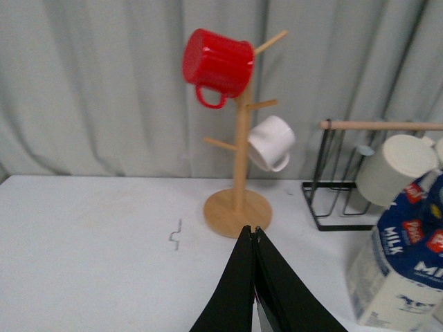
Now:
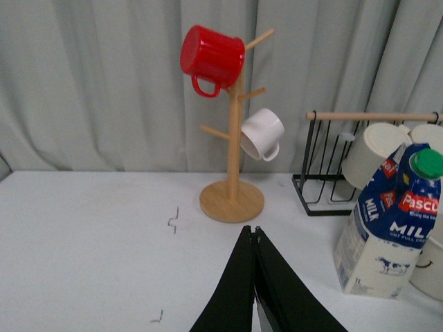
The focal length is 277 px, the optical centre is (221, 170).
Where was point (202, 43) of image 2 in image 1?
[206, 49]
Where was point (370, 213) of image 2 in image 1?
[392, 244]
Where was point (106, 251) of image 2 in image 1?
[104, 270]
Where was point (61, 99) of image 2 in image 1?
[56, 103]
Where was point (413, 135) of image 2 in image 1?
[438, 148]
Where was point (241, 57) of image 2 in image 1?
[250, 63]
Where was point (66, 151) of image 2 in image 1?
[64, 156]
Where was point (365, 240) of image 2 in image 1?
[385, 274]
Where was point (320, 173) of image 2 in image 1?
[332, 181]
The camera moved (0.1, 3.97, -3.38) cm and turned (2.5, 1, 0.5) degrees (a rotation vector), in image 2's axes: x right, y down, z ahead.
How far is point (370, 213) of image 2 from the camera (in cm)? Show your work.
Match in image 1: (392, 244)
Lens distortion: small
Without the rotation = (392, 244) rotated by (-2.5, -1, -0.5) degrees = (388, 255)
Disparity in y = 255 - 213 = 42 px
Pixels from centre = 255 - 170 = 85 px
Depth = (focal length * move down - pixels from centre * move ahead) / disparity = (277 * 3.97 - 85 * (-3.38)) / 42 = (1099.69 - (-287.3)) / 42 = 1386.99 / 42 = 33.0 cm
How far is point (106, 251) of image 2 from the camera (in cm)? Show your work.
Match in image 1: (104, 270)
Lens distortion: small
Without the rotation = (104, 270) rotated by (-2.5, -1, -0.5) degrees = (97, 286)
Disparity in y = 286 - 251 = 35 px
Pixels from centre = 286 - 170 = 116 px
Depth = (focal length * move down - pixels from centre * move ahead) / disparity = (277 * 3.97 - 116 * (-3.38)) / 35 = (1099.69 - (-392.08)) / 35 = 1491.77 / 35 = 42.6 cm
